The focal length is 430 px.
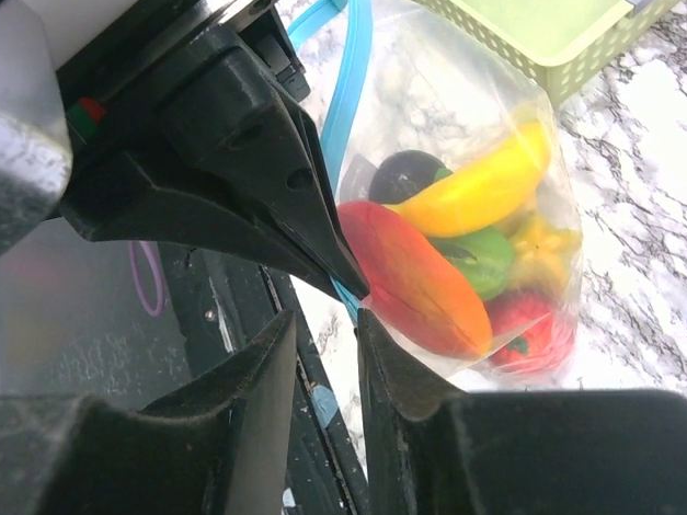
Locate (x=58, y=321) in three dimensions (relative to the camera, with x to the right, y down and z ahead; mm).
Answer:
(-398, 90, 594)

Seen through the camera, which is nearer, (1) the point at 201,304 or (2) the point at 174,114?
(2) the point at 174,114

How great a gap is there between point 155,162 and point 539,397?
0.090m

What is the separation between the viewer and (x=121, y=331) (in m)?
0.539

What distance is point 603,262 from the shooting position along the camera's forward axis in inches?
13.13

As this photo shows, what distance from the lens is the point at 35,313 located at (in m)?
0.619

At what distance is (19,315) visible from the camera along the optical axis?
0.637 m

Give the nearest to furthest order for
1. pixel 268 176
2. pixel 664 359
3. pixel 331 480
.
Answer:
pixel 268 176 → pixel 664 359 → pixel 331 480

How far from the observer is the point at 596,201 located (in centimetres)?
34.5

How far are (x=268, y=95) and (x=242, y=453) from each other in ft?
0.219

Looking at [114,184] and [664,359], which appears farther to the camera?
[664,359]

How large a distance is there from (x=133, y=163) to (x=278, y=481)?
8.1 cm

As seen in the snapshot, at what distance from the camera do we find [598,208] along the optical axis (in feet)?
1.126

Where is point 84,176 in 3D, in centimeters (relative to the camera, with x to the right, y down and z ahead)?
(-5.6, -1.7, 9.2)

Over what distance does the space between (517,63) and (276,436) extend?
0.345m

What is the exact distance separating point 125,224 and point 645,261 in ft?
1.174

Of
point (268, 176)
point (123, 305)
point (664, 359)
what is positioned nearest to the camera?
point (268, 176)

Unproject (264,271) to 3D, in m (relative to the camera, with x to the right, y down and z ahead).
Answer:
(-0.086, 0.015, 0.471)

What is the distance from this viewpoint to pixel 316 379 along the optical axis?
43.0 centimetres

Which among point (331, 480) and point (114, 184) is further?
point (331, 480)

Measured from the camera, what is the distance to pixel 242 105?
0.281ft

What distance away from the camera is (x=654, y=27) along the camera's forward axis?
1.161 ft

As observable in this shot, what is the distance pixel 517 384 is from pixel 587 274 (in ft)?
0.336
